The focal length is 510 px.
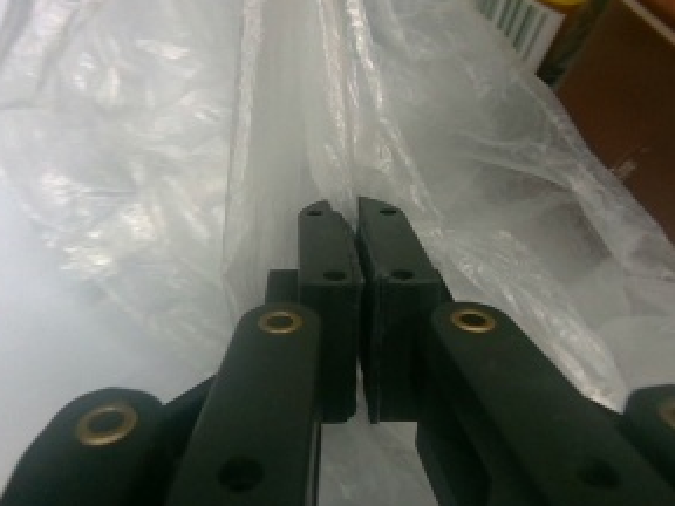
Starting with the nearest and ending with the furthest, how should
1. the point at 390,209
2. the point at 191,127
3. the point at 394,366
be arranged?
1. the point at 394,366
2. the point at 390,209
3. the point at 191,127

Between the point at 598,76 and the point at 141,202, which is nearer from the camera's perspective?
the point at 598,76

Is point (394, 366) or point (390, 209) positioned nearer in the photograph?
point (394, 366)

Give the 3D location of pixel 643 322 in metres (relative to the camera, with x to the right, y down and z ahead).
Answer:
(0.057, 0.013, 0.098)

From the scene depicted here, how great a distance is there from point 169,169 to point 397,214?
55 millimetres

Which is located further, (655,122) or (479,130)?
(479,130)

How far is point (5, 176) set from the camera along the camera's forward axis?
4.75 inches

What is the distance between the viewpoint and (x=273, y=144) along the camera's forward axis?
4.32 inches

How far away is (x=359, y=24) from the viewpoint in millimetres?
114

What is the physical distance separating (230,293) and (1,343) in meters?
0.05

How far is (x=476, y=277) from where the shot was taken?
10.3 cm

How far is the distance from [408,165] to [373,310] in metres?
0.04

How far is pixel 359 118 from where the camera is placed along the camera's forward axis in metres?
0.11

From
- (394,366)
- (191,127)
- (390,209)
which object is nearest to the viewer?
(394,366)

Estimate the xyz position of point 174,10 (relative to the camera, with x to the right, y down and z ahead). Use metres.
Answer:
(-0.043, -0.063, 0.131)

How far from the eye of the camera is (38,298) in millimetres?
110

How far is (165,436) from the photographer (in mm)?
56

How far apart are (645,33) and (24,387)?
0.416ft

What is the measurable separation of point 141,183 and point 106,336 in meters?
0.04

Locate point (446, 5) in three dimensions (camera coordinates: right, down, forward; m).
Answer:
(0.026, -0.059, 0.123)

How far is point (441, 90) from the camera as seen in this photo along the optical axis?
0.393ft

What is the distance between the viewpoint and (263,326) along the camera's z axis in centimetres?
7.0
